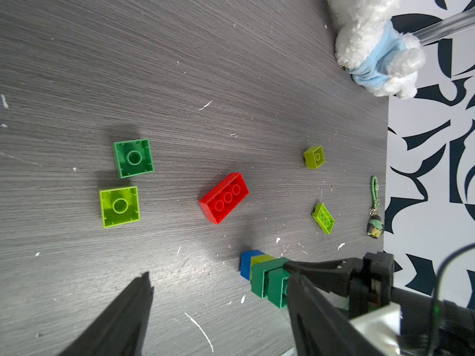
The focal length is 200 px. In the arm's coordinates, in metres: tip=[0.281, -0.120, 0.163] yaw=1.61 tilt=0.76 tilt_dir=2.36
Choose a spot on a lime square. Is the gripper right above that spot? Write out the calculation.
Lime square: pixel (119, 206)
Spot straight below the gripper: (136, 227)
Offset right in the image ≈ -0.020 m
Offset up in the image ≈ 0.024 m
Image right, in the arm's axes = (cos(yaw), sin(yaw)) = (cos(1.61), sin(1.61)) = (-0.039, 0.999)
Image up, in the arm's axes = (-sin(yaw), cos(yaw)) = (-0.999, -0.039)
Move = offset right × image right + offset up × image up = -0.020 × (-0.039, 0.999) + 0.024 × (-0.999, -0.039) = (-0.023, -0.021) m
New position = tip + move = (0.281, -0.120) + (-0.023, -0.021) = (0.258, -0.141) m
Distance to move = √((-0.023)² + (-0.021)²) = 0.031 m
Lined up (within 0.02 m)? 0.031 ≥ 0.02, so no
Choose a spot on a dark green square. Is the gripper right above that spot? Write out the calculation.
Dark green square: pixel (134, 158)
Spot straight below the gripper: (136, 227)
Offset right in the image ≈ -0.006 m
Offset up in the image ≈ 0.068 m
Image right, in the arm's axes = (cos(yaw), sin(yaw)) = (cos(1.61), sin(1.61)) = (-0.039, 0.999)
Image up, in the arm's axes = (-sin(yaw), cos(yaw)) = (-0.999, -0.039)
Move = offset right × image right + offset up × image up = -0.006 × (-0.039, 0.999) + 0.068 × (-0.999, -0.039) = (-0.068, -0.009) m
New position = tip + move = (0.281, -0.120) + (-0.068, -0.009) = (0.213, -0.129) m
Distance to move = √((-0.068)² + (-0.009)²) = 0.069 m
Lined up (within 0.02 m)? 0.069 ≥ 0.02, so no
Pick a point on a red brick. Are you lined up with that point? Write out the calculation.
Red brick: pixel (224, 198)
Spot straight below the gripper: (136, 227)
Offset right in the image ≈ 0.100 m
Offset up in the image ≈ 0.025 m
Image right, in the arm's axes = (cos(yaw), sin(yaw)) = (cos(1.61), sin(1.61)) = (-0.039, 0.999)
Image up, in the arm's axes = (-sin(yaw), cos(yaw)) = (-0.999, -0.039)
Move = offset right × image right + offset up × image up = 0.100 × (-0.039, 0.999) + 0.025 × (-0.999, -0.039) = (-0.029, 0.099) m
New position = tip + move = (0.281, -0.120) + (-0.029, 0.099) = (0.252, -0.021) m
Distance to move = √((-0.029)² + 0.099²) = 0.103 m
Lined up (within 0.02 m)? 0.103 ≥ 0.02, so no
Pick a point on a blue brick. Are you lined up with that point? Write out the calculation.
Blue brick: pixel (246, 263)
Spot straight below the gripper: (136, 227)
Offset right in the image ≈ 0.146 m
Offset up in the image ≈ -0.065 m
Image right, in the arm's axes = (cos(yaw), sin(yaw)) = (cos(1.61), sin(1.61)) = (-0.039, 0.999)
Image up, in the arm's axes = (-sin(yaw), cos(yaw)) = (-0.999, -0.039)
Move = offset right × image right + offset up × image up = 0.146 × (-0.039, 0.999) + (-0.065) × (-0.999, -0.039) = (0.059, 0.148) m
New position = tip + move = (0.281, -0.120) + (0.059, 0.148) = (0.340, 0.028) m
Distance to move = √(0.059² + 0.148²) = 0.159 m
Lined up (within 0.02 m)? 0.159 ≥ 0.02, so no
